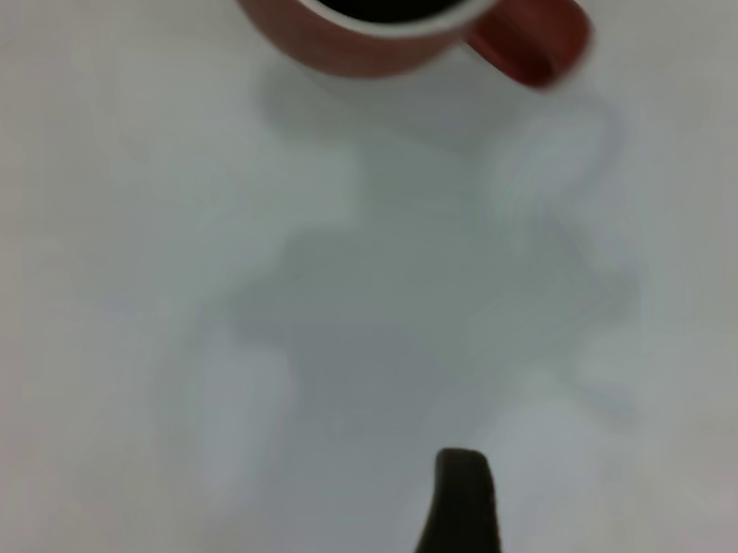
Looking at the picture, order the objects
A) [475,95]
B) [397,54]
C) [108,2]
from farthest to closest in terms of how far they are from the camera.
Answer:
1. [475,95]
2. [108,2]
3. [397,54]

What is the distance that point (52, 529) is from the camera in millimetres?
322

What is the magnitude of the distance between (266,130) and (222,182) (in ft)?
0.08

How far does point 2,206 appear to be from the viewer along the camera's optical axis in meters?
0.30

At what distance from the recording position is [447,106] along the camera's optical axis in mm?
320

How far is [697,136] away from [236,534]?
0.799ft

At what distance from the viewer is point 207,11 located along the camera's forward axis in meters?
0.30

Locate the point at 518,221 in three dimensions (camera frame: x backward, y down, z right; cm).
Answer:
(-33.1, -2.2, 5.9)

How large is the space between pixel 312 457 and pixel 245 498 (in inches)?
1.22

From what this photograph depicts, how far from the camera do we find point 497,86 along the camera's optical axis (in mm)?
322

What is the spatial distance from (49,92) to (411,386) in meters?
0.17

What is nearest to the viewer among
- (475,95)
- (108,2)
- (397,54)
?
(397,54)

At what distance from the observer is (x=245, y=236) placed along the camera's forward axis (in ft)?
1.04

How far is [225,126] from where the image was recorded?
309 millimetres

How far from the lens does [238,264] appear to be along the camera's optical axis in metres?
0.32

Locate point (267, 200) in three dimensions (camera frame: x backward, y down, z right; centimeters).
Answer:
(-31.5, -2.9, -3.8)

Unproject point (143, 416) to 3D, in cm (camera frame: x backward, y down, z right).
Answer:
(-32.0, 5.4, -8.7)

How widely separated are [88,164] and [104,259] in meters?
0.04

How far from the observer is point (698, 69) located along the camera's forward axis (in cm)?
33.3

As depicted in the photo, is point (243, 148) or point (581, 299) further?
point (581, 299)

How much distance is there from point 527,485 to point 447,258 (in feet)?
0.34

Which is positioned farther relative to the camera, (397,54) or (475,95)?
(475,95)
